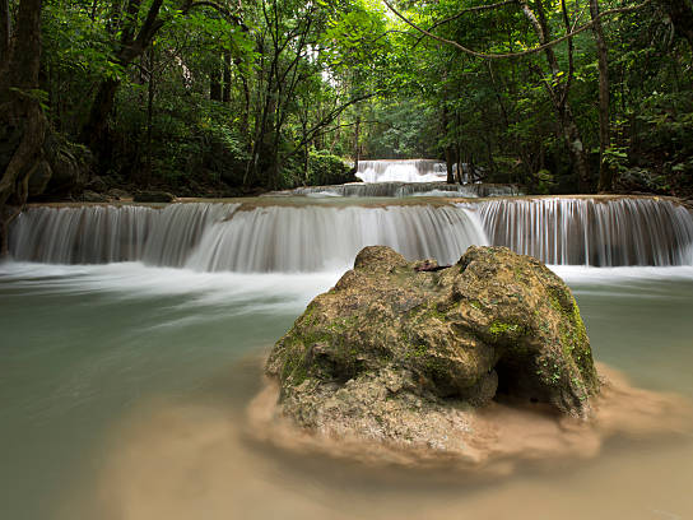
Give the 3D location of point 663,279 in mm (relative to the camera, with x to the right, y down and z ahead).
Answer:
(4656, 292, 5834)

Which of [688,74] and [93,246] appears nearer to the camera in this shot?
[93,246]

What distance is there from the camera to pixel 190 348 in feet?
9.79

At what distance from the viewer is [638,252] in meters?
6.97

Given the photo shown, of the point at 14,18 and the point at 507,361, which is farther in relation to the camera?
the point at 14,18

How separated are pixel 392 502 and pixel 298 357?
0.82 m

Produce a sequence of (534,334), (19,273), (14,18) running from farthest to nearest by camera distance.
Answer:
(14,18)
(19,273)
(534,334)

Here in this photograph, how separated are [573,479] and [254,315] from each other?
3.22 metres

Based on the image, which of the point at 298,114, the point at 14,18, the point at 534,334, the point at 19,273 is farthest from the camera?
the point at 298,114

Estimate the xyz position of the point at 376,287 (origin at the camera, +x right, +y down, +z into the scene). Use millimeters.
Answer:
(156, 144, 2078)

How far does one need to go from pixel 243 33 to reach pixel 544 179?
9.35m

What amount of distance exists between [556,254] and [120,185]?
12002 mm

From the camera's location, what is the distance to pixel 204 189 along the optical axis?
1405cm

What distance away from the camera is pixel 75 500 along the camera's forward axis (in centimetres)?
135

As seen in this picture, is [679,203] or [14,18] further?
[14,18]

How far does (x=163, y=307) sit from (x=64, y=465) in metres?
3.10

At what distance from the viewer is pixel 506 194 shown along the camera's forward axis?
12673 mm

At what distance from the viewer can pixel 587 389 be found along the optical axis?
1793mm

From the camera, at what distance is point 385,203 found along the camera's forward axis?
26.3 feet

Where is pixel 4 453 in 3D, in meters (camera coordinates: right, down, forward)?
(-1.41, 0.79, 1.64)

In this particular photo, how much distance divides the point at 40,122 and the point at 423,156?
3403 centimetres

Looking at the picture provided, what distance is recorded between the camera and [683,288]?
5166mm

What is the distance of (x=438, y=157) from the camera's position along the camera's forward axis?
91.8 feet
